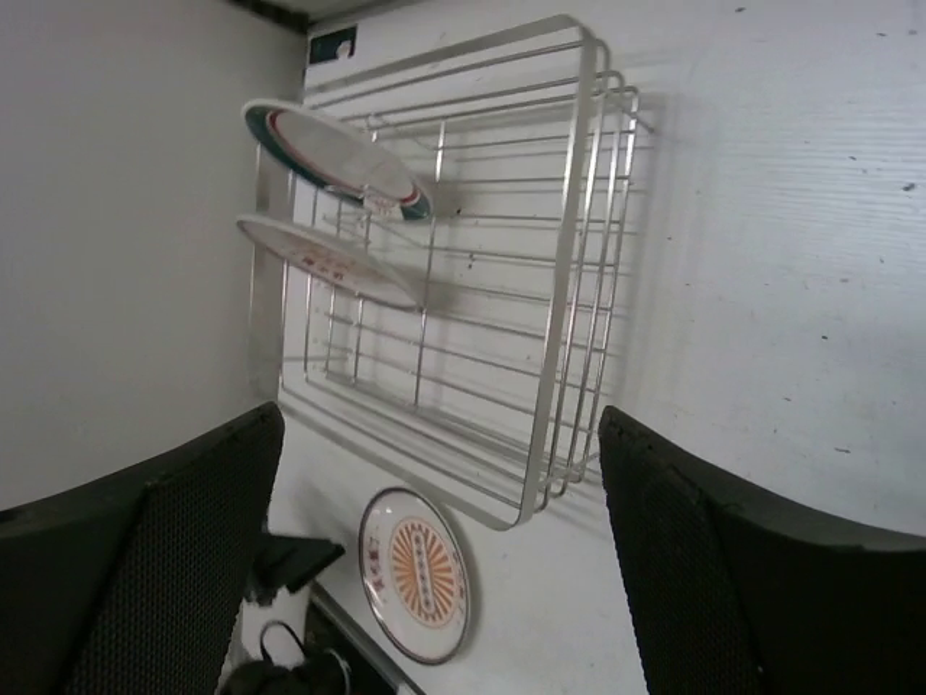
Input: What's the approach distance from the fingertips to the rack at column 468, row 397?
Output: about 22.4 centimetres
